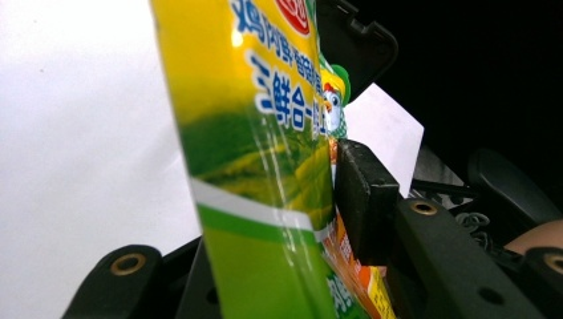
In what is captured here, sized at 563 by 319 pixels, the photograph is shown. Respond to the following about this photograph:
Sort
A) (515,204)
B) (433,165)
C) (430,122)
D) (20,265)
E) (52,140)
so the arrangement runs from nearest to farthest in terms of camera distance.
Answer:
(20,265) < (52,140) < (515,204) < (430,122) < (433,165)

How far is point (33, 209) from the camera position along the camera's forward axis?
7.61 inches

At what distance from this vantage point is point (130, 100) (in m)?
0.262

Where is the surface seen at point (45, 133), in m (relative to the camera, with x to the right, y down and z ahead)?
(-0.179, -0.020, 0.217)

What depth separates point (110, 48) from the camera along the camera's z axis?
0.902 ft

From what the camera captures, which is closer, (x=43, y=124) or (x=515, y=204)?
(x=43, y=124)

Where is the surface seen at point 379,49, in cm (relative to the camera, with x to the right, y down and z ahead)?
(6.8, -7.6, 19.9)

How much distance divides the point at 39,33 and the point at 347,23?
0.262m

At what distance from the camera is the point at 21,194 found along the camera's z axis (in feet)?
0.636

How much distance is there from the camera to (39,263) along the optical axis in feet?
0.599

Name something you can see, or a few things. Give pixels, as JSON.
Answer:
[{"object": "yellow-green pouch", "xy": [266, 165]}]

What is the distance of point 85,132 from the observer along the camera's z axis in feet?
0.757

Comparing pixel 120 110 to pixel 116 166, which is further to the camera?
pixel 120 110

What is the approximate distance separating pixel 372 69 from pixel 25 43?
28.5 centimetres

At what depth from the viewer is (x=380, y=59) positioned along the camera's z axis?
0.204m

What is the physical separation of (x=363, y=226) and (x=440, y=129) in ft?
4.719

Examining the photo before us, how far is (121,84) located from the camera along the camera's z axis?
264mm

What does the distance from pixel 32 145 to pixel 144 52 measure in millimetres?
135
